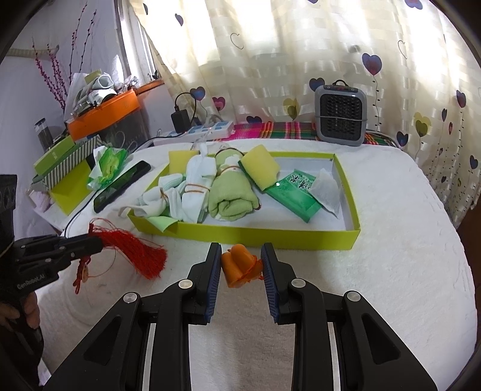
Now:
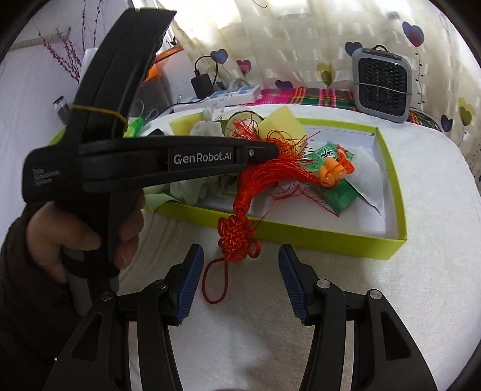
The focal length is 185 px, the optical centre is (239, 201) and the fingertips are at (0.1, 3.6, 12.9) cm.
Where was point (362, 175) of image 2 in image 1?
[323, 190]
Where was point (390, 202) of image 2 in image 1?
[346, 208]
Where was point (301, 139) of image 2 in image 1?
[275, 170]
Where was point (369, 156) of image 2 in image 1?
[329, 176]
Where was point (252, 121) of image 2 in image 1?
[235, 156]
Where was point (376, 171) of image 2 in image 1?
[334, 187]
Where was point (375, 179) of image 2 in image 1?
[333, 193]
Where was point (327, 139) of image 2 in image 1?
[294, 167]
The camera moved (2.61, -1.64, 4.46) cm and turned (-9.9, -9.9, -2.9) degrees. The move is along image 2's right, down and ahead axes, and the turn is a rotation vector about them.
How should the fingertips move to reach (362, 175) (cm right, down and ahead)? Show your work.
Match in image 1: (323, 190)
Lens distortion: too large to triangulate
Depth by eye ≈ 13.8 cm
Right of the camera ≈ 11.0 cm
Down from the camera ≈ -2.4 cm
Offset = (right, down, depth) − fingertips = (11.0, -2.4, 13.8) − (0.1, 3.6, 12.9) = (10.9, -6.0, 0.9) cm
Between the fingers? no
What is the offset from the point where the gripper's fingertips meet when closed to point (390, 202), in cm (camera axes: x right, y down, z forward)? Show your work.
Match in image 1: (346, 208)
Lens distortion: too large to triangulate
Depth by eye ≈ 12.0 cm
Right of the camera ≈ 13.0 cm
Down from the camera ≈ 0.1 cm
Offset = (right, down, depth) − fingertips = (13.0, 0.1, 12.0) − (0.1, 3.6, 12.9) = (12.9, -3.5, -0.9) cm
Between the fingers? no
